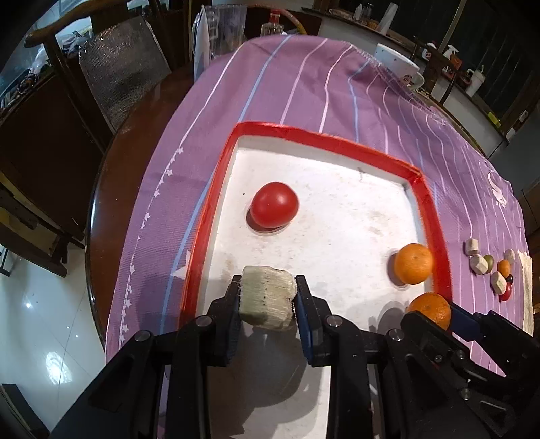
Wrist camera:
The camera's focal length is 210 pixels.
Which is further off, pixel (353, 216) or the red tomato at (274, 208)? pixel (353, 216)
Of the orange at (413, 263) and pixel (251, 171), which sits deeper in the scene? pixel (251, 171)
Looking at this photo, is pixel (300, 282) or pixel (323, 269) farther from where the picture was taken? pixel (323, 269)
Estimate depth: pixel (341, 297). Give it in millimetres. 139 millimeters
